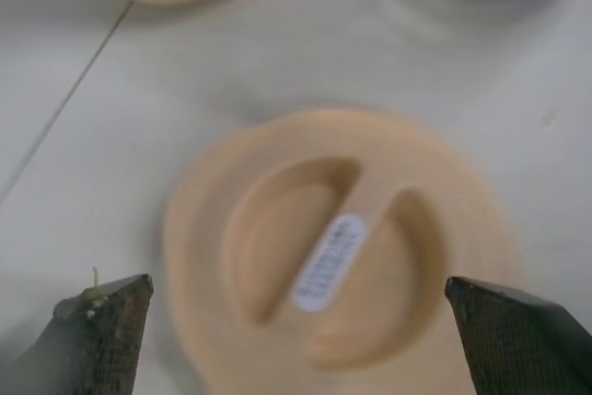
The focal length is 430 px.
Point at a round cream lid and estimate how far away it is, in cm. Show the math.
Position in the image: (320, 230)
Edges: (177, 330), (501, 222)
Span in the image = √((501 − 177)² + (330 − 222)²) = 342 px
True span ≈ 12.3 cm
Depth = focal length × true span / span in the image = 430 × 12.3 / 342 = 15.5 cm
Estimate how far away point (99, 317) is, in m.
0.07
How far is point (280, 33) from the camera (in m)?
0.20
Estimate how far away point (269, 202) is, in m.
0.16
